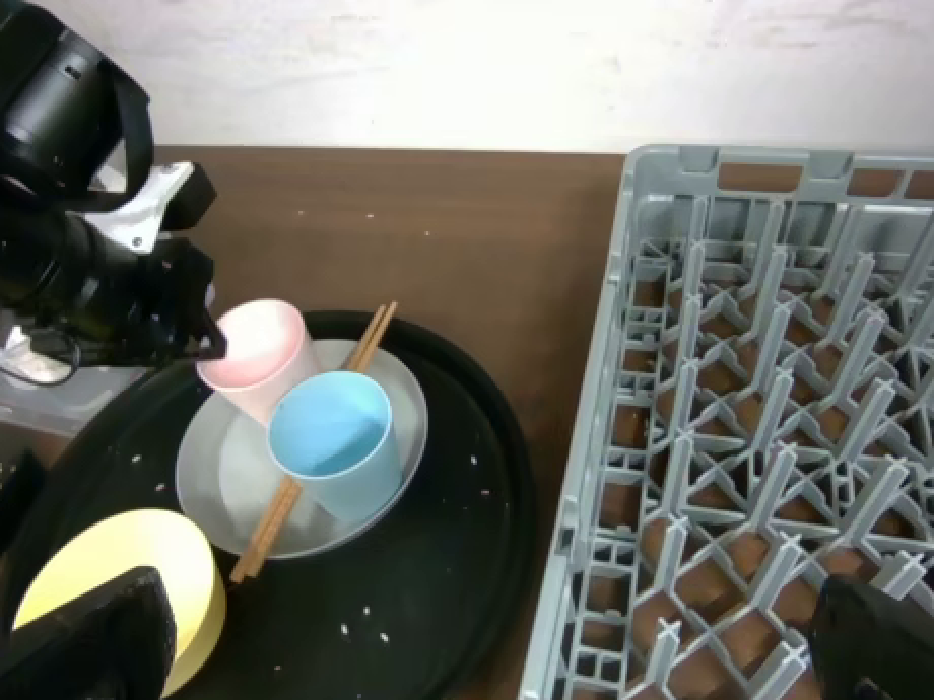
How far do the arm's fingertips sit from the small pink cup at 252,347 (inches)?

15.6

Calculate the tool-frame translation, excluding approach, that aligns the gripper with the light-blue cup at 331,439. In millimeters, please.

left by 102; down by 156

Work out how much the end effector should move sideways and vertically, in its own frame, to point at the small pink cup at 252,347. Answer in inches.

left by 6.3; down by 4.2

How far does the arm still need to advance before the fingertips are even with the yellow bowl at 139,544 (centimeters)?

26.5

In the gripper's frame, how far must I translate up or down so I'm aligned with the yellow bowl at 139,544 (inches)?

down by 8.4

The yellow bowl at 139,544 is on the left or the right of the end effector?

left

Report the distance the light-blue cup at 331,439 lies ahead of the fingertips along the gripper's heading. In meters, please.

0.305

